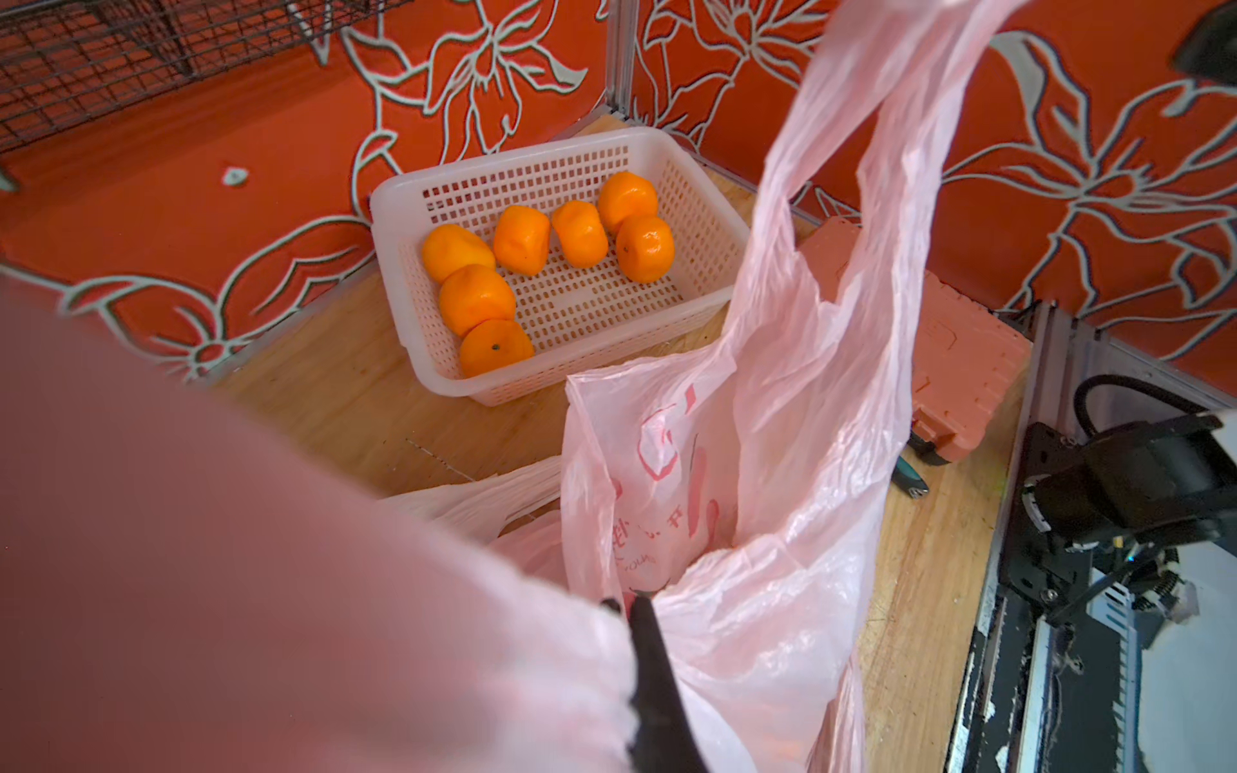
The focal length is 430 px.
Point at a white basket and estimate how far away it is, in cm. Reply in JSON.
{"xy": [590, 317], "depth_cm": 51.4}
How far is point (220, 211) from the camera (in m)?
0.385
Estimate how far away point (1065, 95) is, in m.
0.480
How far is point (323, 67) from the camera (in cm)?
40.7
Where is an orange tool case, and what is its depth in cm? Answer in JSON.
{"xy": [973, 352], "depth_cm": 47.4}
